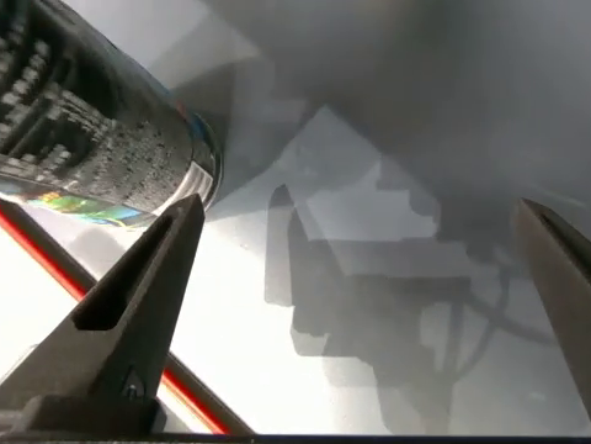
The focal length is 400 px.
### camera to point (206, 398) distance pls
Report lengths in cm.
19.9 cm

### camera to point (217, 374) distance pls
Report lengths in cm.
20.1 cm

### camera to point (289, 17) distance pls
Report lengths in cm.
22.6 cm

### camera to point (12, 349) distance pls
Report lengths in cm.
21.4 cm

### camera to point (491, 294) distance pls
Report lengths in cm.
19.6 cm

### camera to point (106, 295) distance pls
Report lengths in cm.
8.7 cm

